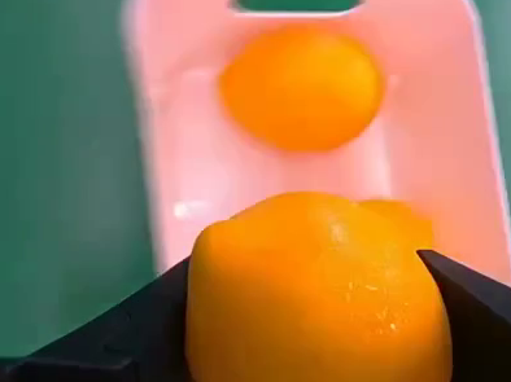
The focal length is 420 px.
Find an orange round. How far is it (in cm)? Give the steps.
Pixel: (300, 87)
Endpoints: (243, 46), (365, 127)
Span in pixels = √((365 - 243)² + (127 - 46)²) = 146 px
Physical span ≈ 6.9 cm
Distance from the camera = focal length × physical span / span in pixels = 420 × 6.9 / 146 = 19.8 cm
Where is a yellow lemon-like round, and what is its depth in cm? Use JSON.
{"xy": [318, 315], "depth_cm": 7.3}
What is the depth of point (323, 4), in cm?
23.6
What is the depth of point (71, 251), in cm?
19.9
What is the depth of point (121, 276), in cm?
20.4
